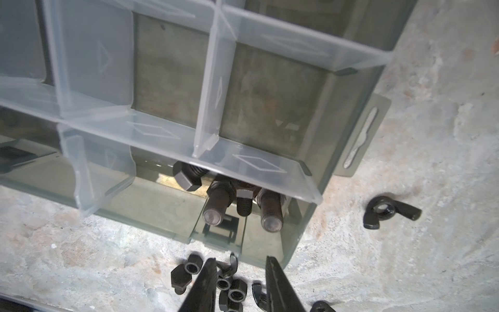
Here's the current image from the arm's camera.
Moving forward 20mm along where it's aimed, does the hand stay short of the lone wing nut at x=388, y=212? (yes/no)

yes

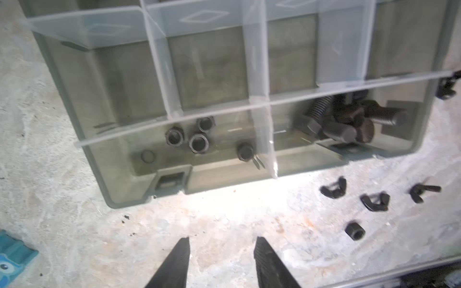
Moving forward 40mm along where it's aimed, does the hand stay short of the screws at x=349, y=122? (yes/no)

yes

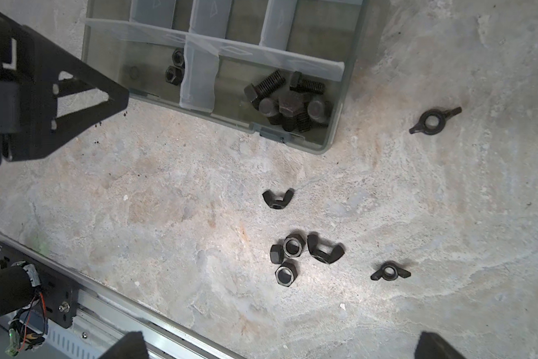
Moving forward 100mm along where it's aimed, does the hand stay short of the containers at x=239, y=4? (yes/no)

yes

